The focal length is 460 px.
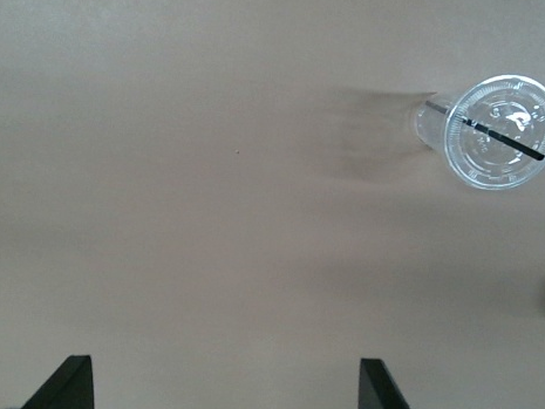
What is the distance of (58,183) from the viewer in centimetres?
53.3

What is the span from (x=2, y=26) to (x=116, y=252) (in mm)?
284

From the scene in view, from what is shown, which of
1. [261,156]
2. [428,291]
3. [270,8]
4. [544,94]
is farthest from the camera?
[428,291]

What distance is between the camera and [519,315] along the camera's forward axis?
594 millimetres

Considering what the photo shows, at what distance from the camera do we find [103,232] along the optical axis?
550mm

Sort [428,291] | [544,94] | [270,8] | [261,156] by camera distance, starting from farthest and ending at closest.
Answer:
[428,291]
[261,156]
[270,8]
[544,94]

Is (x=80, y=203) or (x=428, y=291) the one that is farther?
(x=428, y=291)

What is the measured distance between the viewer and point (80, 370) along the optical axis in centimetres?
13.7

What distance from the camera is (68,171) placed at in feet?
1.74

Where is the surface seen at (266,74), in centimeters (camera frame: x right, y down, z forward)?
(-0.7, -14.6, 50.7)

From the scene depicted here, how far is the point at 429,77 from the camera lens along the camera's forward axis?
51.3cm

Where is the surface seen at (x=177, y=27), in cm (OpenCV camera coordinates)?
(-10.4, -19.4, 49.1)

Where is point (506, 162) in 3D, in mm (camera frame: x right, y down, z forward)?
(204, -37, 397)

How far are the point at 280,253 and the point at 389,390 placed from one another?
43.9cm

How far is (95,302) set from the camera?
1.884 feet

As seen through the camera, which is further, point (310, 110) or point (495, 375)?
point (495, 375)

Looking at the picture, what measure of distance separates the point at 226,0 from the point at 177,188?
8.53 inches

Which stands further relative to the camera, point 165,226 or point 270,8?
point 165,226

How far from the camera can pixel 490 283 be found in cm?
58.1

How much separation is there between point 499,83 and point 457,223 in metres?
0.22

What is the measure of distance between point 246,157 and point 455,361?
390 millimetres

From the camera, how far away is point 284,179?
539 millimetres

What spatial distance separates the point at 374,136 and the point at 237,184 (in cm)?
16.9
